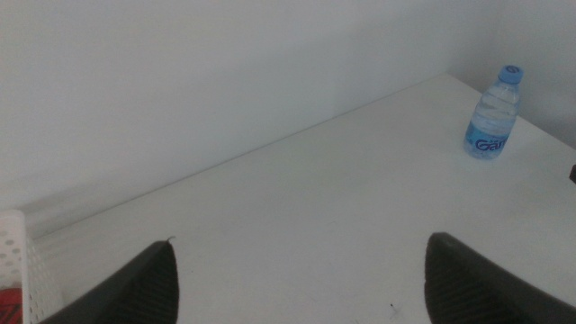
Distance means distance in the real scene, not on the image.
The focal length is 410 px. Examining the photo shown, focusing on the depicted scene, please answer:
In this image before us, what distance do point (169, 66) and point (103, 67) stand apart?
8.3cm

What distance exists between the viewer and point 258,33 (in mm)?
601

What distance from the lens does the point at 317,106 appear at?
0.763 metres

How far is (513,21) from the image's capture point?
2.906 ft

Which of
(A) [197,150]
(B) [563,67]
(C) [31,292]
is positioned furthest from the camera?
(B) [563,67]

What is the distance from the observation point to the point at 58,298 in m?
0.521

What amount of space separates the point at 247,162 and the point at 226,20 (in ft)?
0.824

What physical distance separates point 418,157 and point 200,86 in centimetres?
38.7

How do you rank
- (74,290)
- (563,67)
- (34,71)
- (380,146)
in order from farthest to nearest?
(563,67)
(380,146)
(74,290)
(34,71)

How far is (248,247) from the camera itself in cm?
59.2

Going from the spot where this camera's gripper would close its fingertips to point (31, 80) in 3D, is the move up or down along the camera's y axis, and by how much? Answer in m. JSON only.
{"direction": "up", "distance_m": 0.127}

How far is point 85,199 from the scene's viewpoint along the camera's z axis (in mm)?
623

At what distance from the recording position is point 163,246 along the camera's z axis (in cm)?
11.1

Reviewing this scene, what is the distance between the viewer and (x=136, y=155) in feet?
2.038

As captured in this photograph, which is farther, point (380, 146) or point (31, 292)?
point (380, 146)

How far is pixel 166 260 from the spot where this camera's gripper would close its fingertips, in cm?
3.9

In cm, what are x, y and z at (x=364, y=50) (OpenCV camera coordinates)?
(13.0, -20.5, 73.8)

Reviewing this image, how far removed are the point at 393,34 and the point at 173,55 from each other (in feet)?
1.350

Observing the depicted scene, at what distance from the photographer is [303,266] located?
56.6 centimetres

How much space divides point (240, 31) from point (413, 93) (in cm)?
42.6

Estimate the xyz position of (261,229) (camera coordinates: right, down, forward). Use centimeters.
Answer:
(-4.7, 9.8, 61.5)

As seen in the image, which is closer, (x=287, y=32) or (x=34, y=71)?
(x=34, y=71)

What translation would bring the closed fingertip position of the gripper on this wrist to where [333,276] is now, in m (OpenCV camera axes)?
(0.052, 0.124, 0.435)

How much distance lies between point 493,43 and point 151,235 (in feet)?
2.764

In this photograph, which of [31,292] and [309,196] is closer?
[31,292]

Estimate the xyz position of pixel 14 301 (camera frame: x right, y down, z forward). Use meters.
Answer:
(-0.355, 0.176, 0.520)

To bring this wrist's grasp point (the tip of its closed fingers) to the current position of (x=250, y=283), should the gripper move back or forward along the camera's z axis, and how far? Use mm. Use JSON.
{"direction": "forward", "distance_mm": 432}
